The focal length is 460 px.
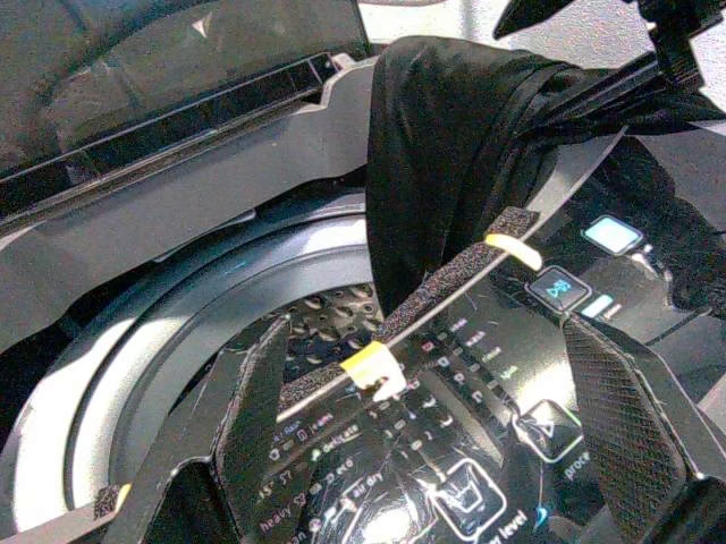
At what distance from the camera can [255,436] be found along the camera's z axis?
8.6 cm

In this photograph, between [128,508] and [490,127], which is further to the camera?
[490,127]

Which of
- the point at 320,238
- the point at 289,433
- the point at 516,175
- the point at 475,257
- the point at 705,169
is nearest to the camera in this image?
the point at 289,433

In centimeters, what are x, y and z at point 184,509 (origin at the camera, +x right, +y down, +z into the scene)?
(-2.8, 3.5, 6.7)

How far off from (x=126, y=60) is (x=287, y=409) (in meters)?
0.320

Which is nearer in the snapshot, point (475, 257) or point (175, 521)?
point (175, 521)

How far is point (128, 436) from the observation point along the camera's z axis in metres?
0.375

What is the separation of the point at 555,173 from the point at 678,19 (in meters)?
0.080

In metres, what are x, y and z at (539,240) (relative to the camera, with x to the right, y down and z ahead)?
(0.067, -0.012, 0.188)

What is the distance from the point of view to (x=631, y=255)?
7.03 inches

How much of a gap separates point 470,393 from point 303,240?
351 mm

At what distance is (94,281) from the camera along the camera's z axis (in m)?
0.356

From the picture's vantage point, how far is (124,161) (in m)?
0.347

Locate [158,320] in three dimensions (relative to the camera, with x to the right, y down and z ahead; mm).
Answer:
(-197, 46, 419)

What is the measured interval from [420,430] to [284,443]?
4.3cm

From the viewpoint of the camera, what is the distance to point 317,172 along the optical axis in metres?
0.421

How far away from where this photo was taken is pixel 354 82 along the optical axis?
39.2 cm

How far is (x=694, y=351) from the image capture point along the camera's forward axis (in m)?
0.152

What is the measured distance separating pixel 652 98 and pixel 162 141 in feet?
1.079

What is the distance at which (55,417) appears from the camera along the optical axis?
32.6cm

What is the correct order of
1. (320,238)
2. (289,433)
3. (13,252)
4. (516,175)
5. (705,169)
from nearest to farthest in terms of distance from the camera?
(289,433) → (705,169) → (516,175) → (13,252) → (320,238)

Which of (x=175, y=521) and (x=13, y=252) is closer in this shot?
(x=175, y=521)

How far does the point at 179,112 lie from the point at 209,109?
0.023m
